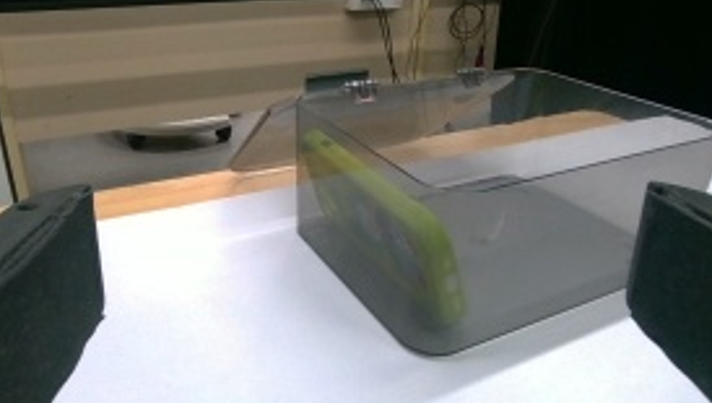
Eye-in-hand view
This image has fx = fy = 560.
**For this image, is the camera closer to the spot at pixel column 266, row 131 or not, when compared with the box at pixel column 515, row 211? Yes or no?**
no

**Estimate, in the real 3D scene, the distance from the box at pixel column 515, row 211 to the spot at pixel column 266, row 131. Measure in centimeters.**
I'd say 21.6 cm.

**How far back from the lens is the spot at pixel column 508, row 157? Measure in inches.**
20.6 in from the camera.

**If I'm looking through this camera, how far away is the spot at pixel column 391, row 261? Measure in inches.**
I'd estimate 11.9 in.

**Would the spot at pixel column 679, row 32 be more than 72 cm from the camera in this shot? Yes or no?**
yes

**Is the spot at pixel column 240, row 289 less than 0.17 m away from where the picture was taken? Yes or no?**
no

